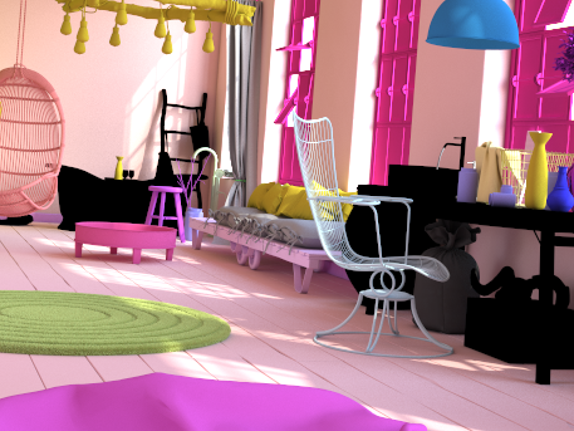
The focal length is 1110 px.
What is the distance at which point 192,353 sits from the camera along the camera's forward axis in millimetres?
5394

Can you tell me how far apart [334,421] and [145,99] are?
11735 mm

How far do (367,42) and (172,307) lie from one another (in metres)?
3.87

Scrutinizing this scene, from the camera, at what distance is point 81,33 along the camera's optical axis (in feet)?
29.4

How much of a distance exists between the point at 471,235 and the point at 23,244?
516 cm

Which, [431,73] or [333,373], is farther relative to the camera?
[431,73]

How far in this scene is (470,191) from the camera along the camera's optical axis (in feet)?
21.0

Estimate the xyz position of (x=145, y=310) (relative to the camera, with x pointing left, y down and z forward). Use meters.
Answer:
(0.81, 0.54, 6.38)

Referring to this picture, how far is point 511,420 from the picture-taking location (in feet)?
14.6

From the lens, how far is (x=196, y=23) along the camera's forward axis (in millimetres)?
14026

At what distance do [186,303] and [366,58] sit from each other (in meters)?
3.35

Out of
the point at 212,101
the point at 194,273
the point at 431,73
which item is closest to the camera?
the point at 431,73

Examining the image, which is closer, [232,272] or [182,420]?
[182,420]

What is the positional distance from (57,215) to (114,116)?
141 cm

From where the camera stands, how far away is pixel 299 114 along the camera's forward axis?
11.6 meters

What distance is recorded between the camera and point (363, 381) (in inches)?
198

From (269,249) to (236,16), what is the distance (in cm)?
201

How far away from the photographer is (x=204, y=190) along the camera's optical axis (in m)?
14.2

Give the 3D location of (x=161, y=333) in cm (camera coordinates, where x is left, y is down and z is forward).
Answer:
(63, 59, 561)

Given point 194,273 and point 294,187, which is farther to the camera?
point 294,187

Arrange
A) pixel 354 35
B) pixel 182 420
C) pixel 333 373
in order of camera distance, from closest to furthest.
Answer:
pixel 182 420, pixel 333 373, pixel 354 35

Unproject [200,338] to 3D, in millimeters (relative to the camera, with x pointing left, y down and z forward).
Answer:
(432, 614, 5614)

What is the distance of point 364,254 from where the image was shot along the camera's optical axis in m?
7.52
